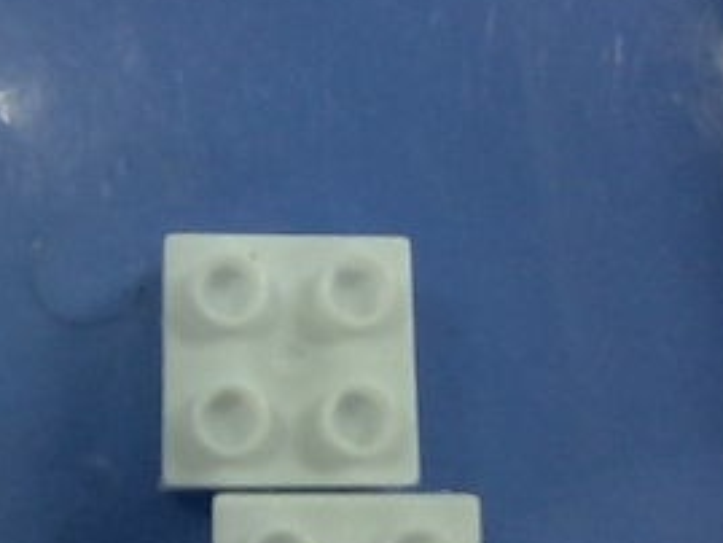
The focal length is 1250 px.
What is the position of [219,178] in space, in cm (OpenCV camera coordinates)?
(-2.0, -1.3, 17.9)

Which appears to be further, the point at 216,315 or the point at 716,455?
the point at 716,455

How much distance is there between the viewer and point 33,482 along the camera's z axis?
0.542 feet

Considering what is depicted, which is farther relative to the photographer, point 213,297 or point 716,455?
point 716,455

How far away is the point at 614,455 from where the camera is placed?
0.180m

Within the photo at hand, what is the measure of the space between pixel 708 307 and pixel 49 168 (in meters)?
0.097

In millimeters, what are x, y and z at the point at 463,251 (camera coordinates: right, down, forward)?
(15, -3, 183)

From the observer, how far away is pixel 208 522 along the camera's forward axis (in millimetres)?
168

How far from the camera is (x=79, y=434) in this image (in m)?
0.168

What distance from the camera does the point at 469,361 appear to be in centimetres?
18.0

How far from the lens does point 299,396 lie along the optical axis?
154 mm

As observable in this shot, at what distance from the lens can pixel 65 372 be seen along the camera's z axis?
16.9cm

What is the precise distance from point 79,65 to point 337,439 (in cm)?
6.8

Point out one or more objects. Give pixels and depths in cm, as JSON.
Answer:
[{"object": "loose block", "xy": [286, 358], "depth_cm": 15.4}]

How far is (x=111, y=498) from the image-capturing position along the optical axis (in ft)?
0.547
